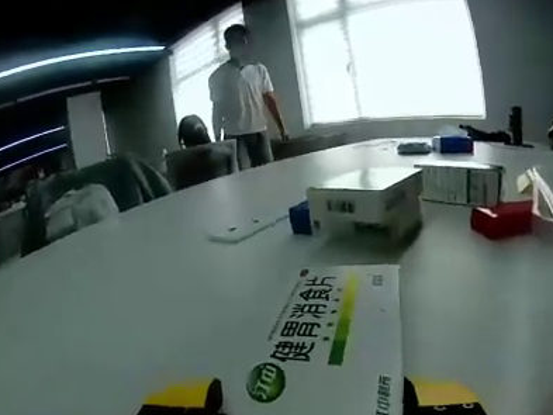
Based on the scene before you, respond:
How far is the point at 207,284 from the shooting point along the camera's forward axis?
0.832 ft

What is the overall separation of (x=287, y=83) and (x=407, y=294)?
3.258m

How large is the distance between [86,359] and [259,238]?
23.1 cm

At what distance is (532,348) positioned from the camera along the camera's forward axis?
9.9 centimetres

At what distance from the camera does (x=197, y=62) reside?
408.9 cm

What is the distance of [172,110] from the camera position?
4.694 meters

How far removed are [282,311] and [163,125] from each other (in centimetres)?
539.4

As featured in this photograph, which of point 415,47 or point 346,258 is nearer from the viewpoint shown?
point 346,258

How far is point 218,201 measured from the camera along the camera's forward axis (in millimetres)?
612

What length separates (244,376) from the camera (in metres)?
0.100

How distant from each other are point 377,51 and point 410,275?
109.37 inches

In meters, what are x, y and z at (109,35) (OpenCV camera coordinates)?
(-2.555, -2.608, 3.398)

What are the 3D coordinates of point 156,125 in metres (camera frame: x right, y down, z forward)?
(-2.200, -1.520, 5.029)

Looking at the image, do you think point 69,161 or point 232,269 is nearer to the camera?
point 232,269

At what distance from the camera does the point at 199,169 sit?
1.813 m

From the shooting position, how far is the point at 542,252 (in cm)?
18.3

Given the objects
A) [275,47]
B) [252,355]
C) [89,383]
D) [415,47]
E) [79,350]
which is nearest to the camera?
[252,355]

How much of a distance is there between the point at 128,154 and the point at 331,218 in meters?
1.138

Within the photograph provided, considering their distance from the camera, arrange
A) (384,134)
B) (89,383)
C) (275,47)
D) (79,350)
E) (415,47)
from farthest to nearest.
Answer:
(275,47) → (384,134) → (415,47) → (79,350) → (89,383)

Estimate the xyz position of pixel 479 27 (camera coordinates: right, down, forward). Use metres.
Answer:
(1.521, -1.531, 1.658)

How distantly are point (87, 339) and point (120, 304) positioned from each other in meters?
0.054

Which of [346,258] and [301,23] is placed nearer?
[346,258]

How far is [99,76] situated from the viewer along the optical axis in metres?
4.654
